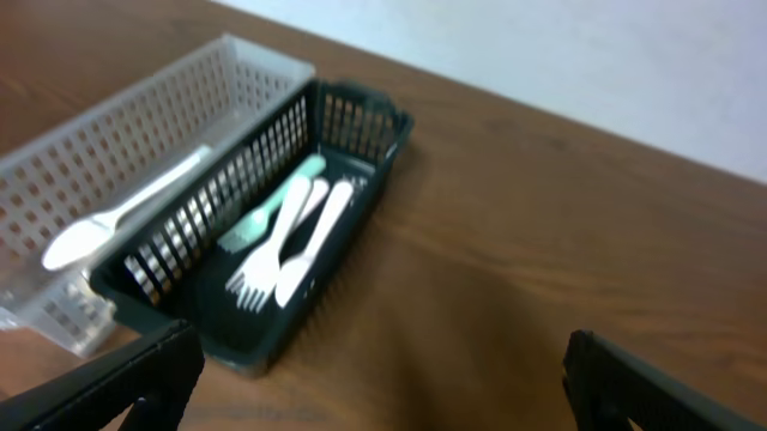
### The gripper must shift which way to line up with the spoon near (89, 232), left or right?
Left, as far as I can tell.

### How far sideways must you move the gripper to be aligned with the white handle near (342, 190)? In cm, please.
Should be 4 cm to the left.

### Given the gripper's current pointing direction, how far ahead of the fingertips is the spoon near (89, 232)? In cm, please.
23 cm in the pointing direction.

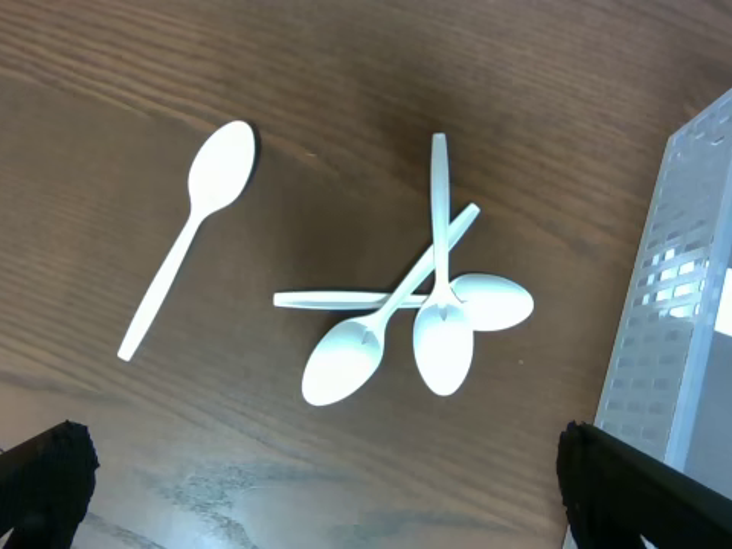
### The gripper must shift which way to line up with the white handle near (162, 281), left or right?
Left, as far as I can tell.

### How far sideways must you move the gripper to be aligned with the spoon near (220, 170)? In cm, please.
Should be 7 cm to the left.

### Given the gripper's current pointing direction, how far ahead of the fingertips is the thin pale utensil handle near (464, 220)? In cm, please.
24 cm in the pointing direction.

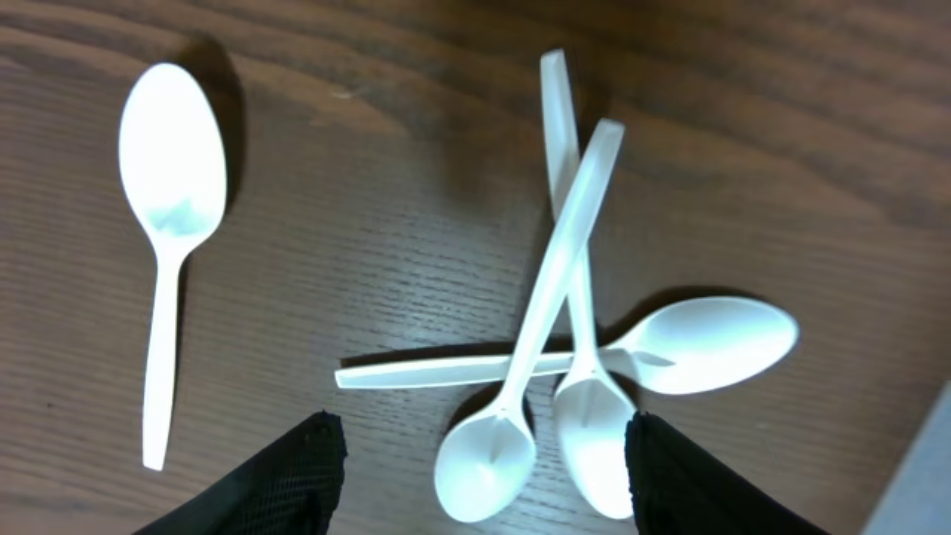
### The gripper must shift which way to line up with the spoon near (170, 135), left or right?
Left, as far as I can tell.

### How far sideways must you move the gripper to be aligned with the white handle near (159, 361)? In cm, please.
Should be 13 cm to the left.

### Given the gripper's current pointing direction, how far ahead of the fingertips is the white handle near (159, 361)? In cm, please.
9 cm in the pointing direction.

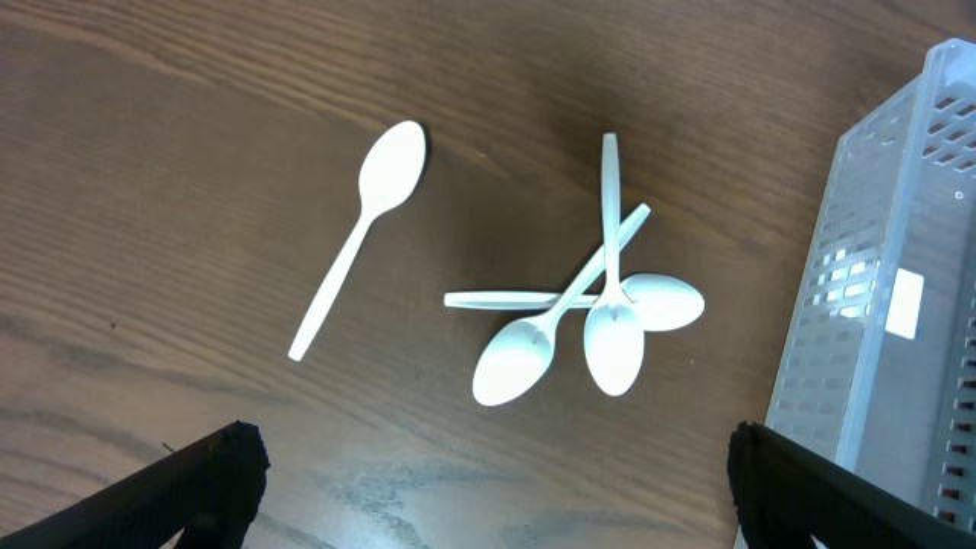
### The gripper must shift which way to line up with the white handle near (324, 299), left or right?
Left, as far as I can tell.

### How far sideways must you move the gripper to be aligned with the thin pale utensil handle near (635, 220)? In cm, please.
Should be 10 cm to the right.

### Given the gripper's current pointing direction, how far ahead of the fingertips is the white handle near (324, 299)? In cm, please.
21 cm in the pointing direction.

